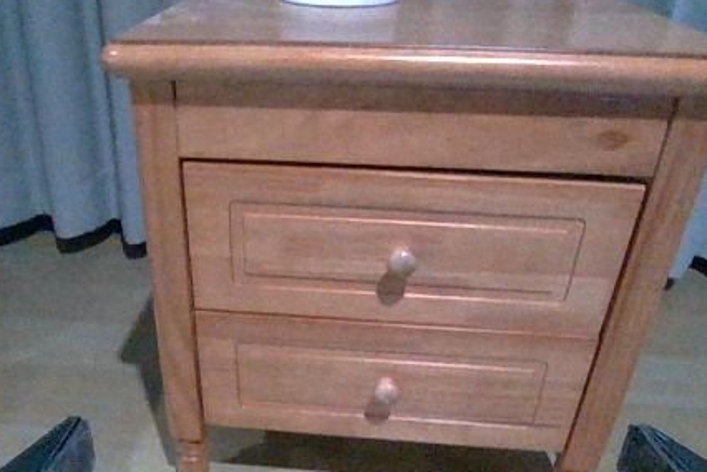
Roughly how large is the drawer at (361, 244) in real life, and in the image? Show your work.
Physical size ~ 35.8 cm
Opposite edges: (190, 233), (621, 261)
Size in pixels = sqrt((621 - 190)**2 + (261 - 233)**2) = 432 px
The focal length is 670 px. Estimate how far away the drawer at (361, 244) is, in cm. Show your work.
Distance from the camera = focal length * physical size / size in pixels = 670 * 35.8 / 432 = 55.5 cm
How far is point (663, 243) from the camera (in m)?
0.521
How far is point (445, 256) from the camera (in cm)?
55.2
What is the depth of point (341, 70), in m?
0.468
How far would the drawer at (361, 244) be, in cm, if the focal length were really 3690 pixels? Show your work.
Distance from the camera = focal length * physical size / size in pixels = 3690 * 35.8 / 432 = 305.8 cm
